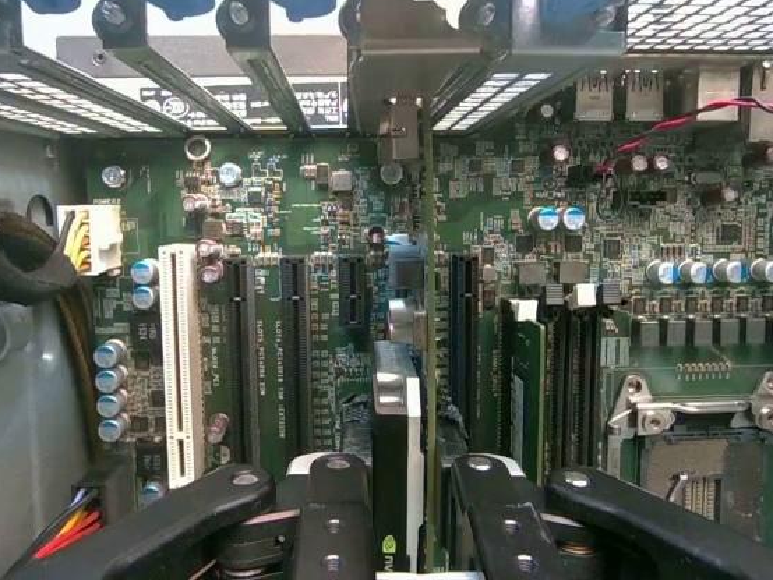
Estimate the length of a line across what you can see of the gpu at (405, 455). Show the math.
Physical span ≈ 1.2 cm
Edge pixels: (373, 455), (423, 455)
Span in the image = 423 − 373 = 50 px
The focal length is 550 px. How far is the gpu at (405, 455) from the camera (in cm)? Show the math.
Distance = focal length × physical span ÷ span in the image = 550 × 1.2 ÷ 50 = 13.2 cm
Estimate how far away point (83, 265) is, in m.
0.172
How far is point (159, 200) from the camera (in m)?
0.199
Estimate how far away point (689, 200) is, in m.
0.206
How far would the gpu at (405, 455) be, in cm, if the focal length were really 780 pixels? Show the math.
Distance = focal length × physical span ÷ span in the image = 780 × 1.2 ÷ 50 = 18.7 cm
